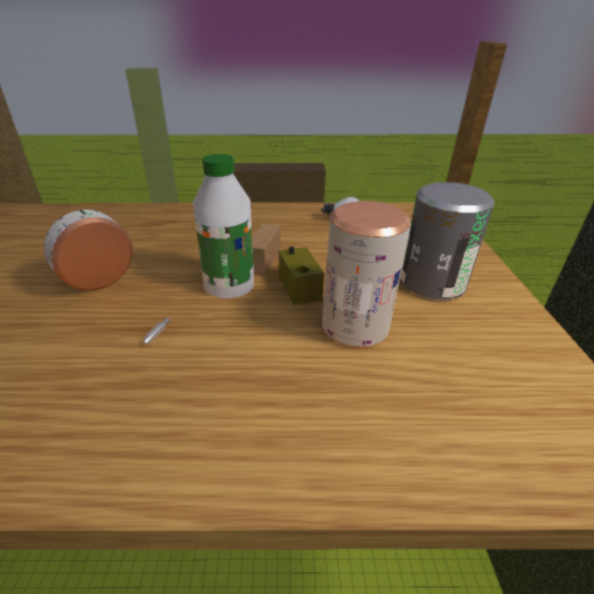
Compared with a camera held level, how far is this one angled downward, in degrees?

35

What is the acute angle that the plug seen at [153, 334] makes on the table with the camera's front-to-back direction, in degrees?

18

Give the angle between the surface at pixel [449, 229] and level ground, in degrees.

90

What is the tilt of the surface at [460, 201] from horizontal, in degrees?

2

